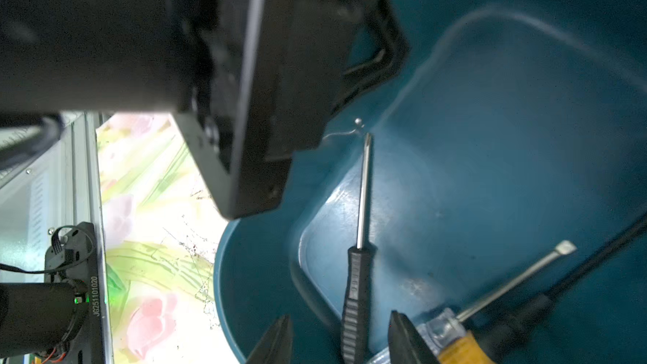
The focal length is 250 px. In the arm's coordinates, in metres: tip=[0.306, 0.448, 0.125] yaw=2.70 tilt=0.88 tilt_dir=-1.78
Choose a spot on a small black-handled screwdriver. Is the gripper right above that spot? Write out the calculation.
Small black-handled screwdriver: pixel (357, 289)
Going straight down, the gripper lands at: (367, 317)
Offset right in the image ~ -0.004 m
Offset up in the image ~ 0.016 m
Image right, in the arm's axes = (cos(yaw), sin(yaw)) = (cos(2.70), sin(2.70)) = (-0.904, 0.427)
Image up, in the arm's axes = (-sin(yaw), cos(yaw)) = (-0.427, -0.904)
Move = offset right * image right + offset up * image up = -0.004 * (-0.904, 0.427) + 0.016 * (-0.427, -0.904) = (-0.003, -0.016) m
Target = tip + move = (0.306, 0.448) + (-0.003, -0.016) = (0.303, 0.432) m
Distance to move = sqrt((-0.003)**2 + (-0.016)**2) = 0.016 m
Lined up (within 0.02 m)? 0.016 < 0.02, so yes
